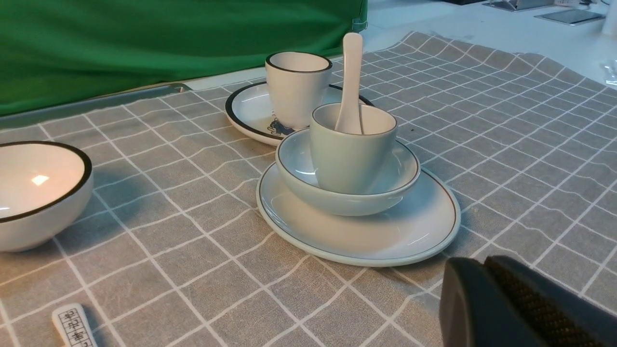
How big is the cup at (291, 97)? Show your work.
Physical size ≈ 9.3 cm
Endpoints: (287, 126), (300, 52)
Size in the image = √((300 - 287)² + (126 - 52)²) = 75 px
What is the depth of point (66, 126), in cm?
49.8
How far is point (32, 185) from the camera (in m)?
0.361
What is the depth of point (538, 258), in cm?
37.9
